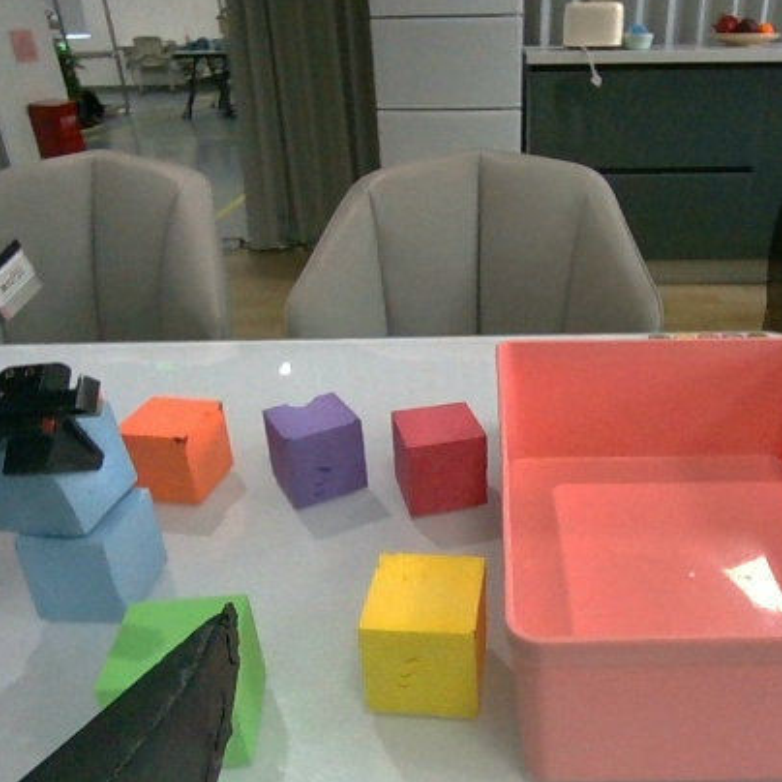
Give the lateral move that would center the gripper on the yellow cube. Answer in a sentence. For the fingers to line up with the yellow cube, the hand should shift 3.0 centimeters to the left.
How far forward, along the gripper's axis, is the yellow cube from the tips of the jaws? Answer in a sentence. The gripper's remaining advance to be level with the yellow cube is 21.6 centimeters.
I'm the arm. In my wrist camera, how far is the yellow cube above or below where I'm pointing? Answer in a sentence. The up/down move of the end effector in its own frame that lines it up with the yellow cube is 20.0 centimeters down.
